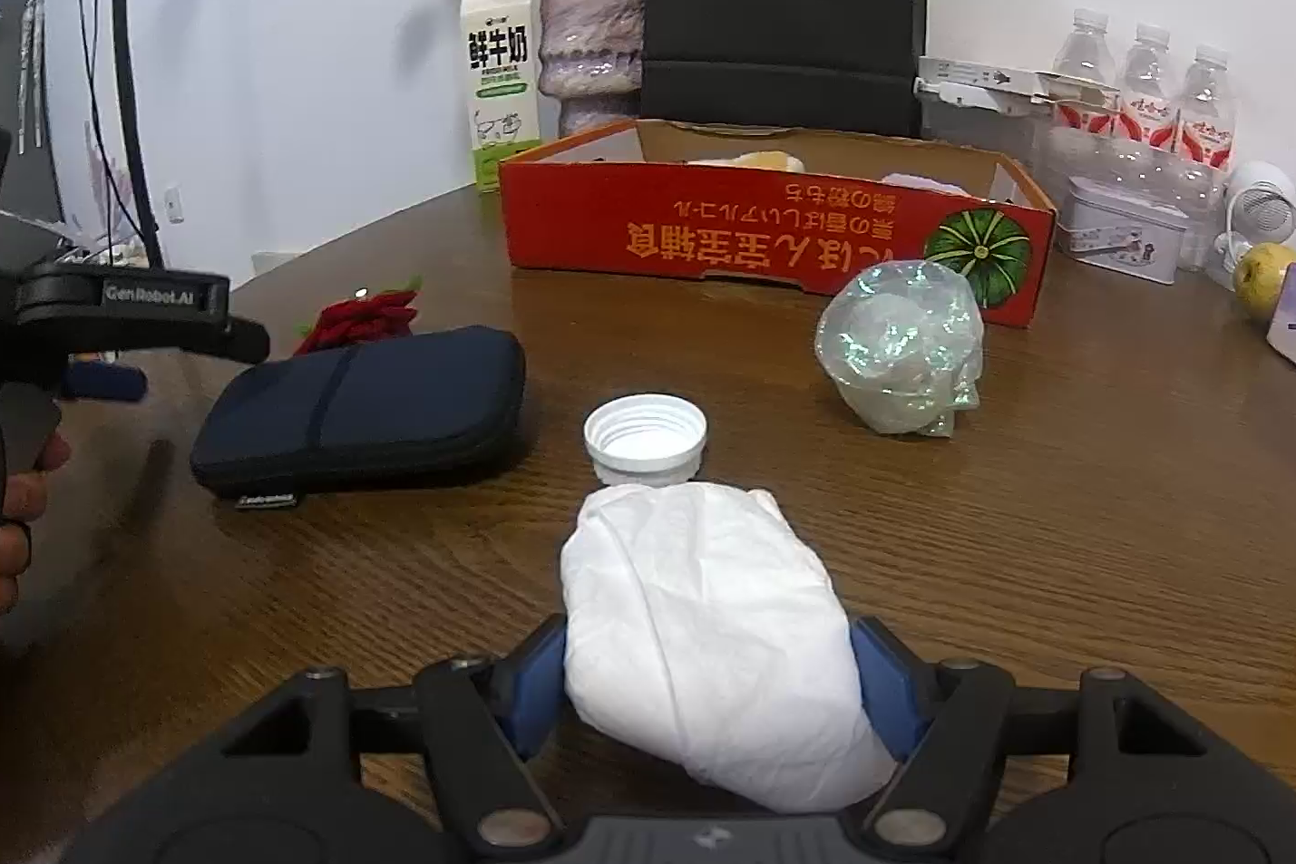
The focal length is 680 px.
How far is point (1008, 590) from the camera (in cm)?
18.8
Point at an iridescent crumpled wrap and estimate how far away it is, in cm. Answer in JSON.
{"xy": [901, 353], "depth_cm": 22.4}
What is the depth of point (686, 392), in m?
0.28
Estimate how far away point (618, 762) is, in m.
0.14
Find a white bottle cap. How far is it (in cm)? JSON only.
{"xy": [647, 439], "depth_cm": 21.9}
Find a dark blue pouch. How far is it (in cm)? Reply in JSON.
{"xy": [361, 407], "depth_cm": 21.5}
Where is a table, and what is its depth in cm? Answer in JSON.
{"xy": [1123, 543], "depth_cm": 20.4}
